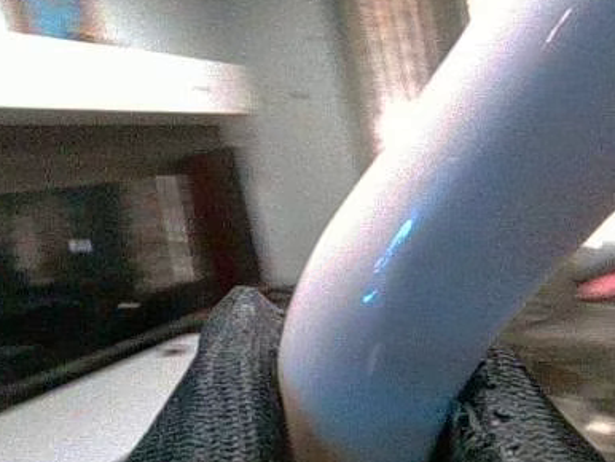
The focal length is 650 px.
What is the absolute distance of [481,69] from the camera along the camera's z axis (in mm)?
69

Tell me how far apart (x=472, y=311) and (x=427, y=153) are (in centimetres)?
1.7

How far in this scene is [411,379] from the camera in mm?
67

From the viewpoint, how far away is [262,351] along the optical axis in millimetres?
77

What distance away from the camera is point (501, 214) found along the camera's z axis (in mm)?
66

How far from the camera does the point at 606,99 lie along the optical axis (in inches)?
2.58

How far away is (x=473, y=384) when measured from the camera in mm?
71

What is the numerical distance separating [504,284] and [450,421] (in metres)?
0.016

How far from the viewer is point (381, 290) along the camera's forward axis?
0.219 ft

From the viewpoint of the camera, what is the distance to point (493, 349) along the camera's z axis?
0.076m

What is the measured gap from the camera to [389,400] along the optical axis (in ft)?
0.222

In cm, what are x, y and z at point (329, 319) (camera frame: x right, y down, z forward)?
(0.2, 1.0, 7.0)

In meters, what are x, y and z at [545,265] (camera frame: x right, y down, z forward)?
(0.025, 0.004, 0.069)

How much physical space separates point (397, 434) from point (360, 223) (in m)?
0.023

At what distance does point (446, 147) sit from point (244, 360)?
0.033 meters

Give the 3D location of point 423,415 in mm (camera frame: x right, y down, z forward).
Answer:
(12, 20, 69)

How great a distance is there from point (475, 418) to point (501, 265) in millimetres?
16
